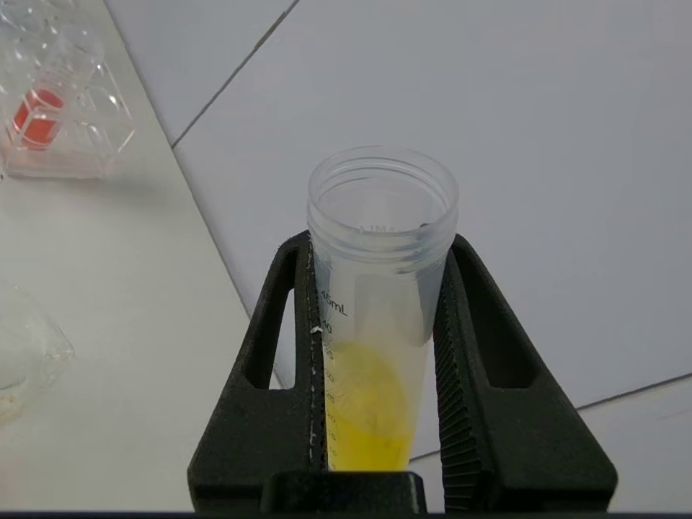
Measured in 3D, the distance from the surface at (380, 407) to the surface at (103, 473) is 26.9 centimetres.
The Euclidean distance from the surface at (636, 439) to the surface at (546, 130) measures 21.5 centimetres.
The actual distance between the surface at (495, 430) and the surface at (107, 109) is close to 40.2 centimetres.
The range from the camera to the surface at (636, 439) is 31.3 centimetres.
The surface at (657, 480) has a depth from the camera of 31.0 centimetres.
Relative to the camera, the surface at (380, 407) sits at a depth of 13.1 centimetres.
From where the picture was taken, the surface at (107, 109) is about 37.7 centimetres away.
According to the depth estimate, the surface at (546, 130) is 32.0 centimetres from the camera.
